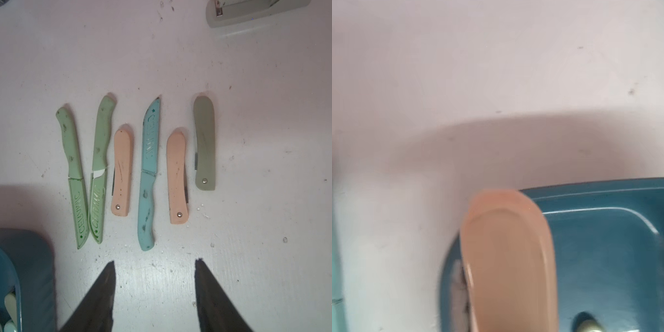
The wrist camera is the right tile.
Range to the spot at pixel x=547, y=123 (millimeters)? 224
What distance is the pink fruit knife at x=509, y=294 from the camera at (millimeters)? 80
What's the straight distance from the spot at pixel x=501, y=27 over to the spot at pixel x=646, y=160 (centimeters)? 13.0
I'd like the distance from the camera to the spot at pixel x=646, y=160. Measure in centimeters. 22.5
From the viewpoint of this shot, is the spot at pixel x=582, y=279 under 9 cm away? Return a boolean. False
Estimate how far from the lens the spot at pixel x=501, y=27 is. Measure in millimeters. 226
